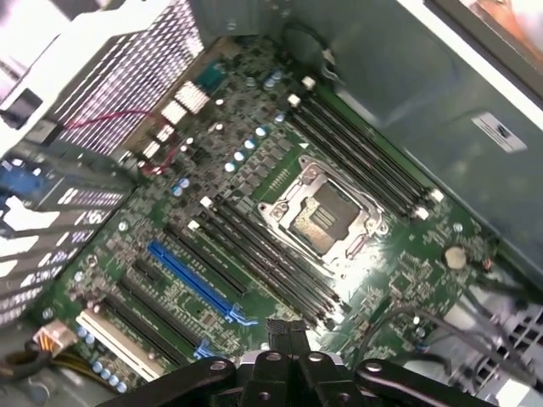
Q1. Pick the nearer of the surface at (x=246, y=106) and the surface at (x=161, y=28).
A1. The surface at (x=161, y=28).

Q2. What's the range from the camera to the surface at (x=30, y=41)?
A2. ~29.9 centimetres.

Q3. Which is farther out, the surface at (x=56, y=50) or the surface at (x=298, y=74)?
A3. The surface at (x=298, y=74).

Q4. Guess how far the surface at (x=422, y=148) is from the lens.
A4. ~27.6 centimetres.

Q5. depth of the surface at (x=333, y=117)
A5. ~30.2 centimetres.

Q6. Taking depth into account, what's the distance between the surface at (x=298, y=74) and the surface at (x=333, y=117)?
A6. ~5.1 centimetres.

